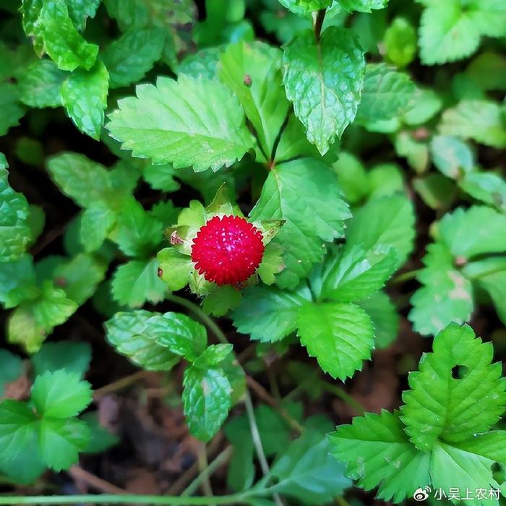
Sanity check: how long is the green leaf at (182, 124) really? 1.1 in.
How wide do my fingers need to spread to hold the mock strawberry fruit at (227, 250)? 0.5 in.
The green leaf at (182, 124): how wide? 0.7 in.
Tell me the distance from the camera to the green leaf at (182, 124). 6.1 in.
